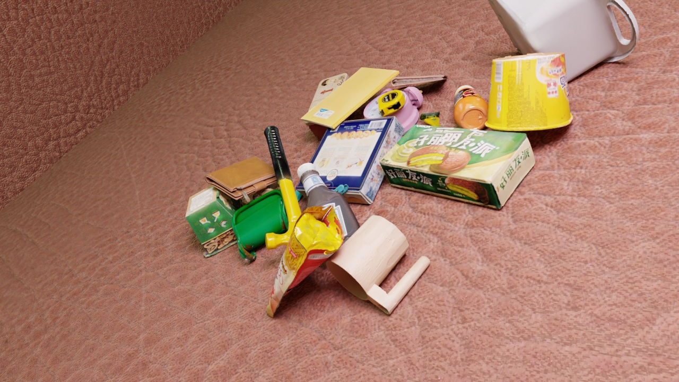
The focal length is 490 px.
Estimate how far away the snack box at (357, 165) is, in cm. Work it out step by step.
Edge pixels: (389, 116), (350, 203)
Actual span ~ 19.1 cm
Apparent span = sqrt((389 - 350)**2 + (203 - 116)**2) = 95 px
Distance from the camera = focal length * actual span / apparent span = 490 * 19.1 / 95 = 98.5 cm
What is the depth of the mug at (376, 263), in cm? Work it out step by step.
Edge pixels: (347, 239), (408, 292)
Actual span ~ 12.2 cm
Apparent span = sqrt((408 - 347)**2 + (292 - 239)**2) = 81 px
Distance from the camera = focal length * actual span / apparent span = 490 * 12.2 / 81 = 73.8 cm
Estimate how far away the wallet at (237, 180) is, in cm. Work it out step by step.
Edge pixels: (217, 189), (273, 167)
Actual span ~ 12.5 cm
Apparent span = sqrt((273 - 217)**2 + (189 - 167)**2) = 60 px
Distance from the camera = focal length * actual span / apparent span = 490 * 12.5 / 60 = 102.1 cm
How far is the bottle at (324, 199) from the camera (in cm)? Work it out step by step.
Edge pixels: (297, 170), (355, 232)
Actual span ~ 15.1 cm
Apparent span = sqrt((355 - 297)**2 + (232 - 170)**2) = 85 px
Distance from the camera = focal length * actual span / apparent span = 490 * 15.1 / 85 = 87.0 cm
